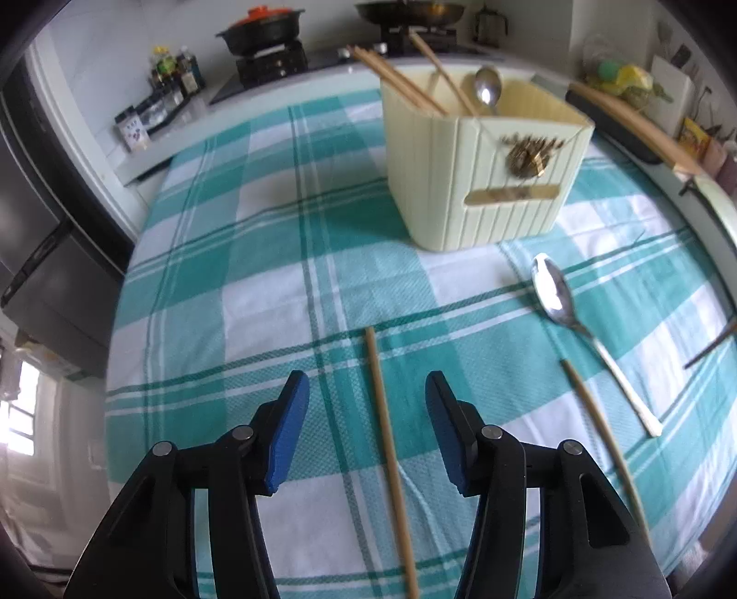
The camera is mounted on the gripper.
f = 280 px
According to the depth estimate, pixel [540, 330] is 0.195 m from the camera.
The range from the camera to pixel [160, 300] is 0.253 m.
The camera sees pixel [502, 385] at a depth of 0.180 m.
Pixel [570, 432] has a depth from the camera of 0.151 m.
